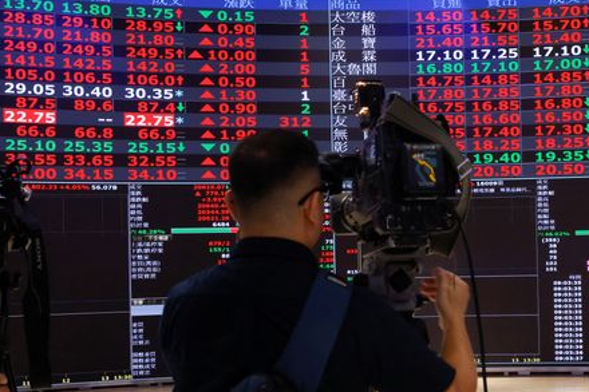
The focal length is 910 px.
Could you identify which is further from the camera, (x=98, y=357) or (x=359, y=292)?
(x=98, y=357)

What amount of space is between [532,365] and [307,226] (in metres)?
4.77

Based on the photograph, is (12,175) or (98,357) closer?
(12,175)

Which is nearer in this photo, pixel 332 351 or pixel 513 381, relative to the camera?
pixel 332 351

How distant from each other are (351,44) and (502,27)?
104 centimetres

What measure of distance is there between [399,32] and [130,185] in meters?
2.09

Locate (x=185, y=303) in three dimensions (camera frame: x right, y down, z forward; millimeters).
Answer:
(-192, 189, 1619)

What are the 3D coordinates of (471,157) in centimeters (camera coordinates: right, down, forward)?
(121, -26, 618)

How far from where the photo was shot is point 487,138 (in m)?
6.17

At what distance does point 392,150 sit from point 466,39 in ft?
14.6

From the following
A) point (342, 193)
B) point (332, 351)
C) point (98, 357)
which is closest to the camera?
point (332, 351)

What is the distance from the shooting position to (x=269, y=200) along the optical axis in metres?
1.66

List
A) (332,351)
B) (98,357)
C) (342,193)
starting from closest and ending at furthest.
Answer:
(332,351) → (342,193) → (98,357)

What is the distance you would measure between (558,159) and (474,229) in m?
0.73

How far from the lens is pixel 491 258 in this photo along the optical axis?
6.09 meters

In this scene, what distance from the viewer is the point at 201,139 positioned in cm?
607

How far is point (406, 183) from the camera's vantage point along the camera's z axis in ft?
6.39

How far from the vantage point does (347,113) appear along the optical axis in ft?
20.3

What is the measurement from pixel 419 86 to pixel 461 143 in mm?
493

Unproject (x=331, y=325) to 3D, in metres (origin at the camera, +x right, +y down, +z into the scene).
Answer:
(0.06, 0.22, 1.52)

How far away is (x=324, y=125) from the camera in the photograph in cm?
620

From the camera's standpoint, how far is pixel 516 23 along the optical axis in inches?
244

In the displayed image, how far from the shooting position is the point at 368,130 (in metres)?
2.16
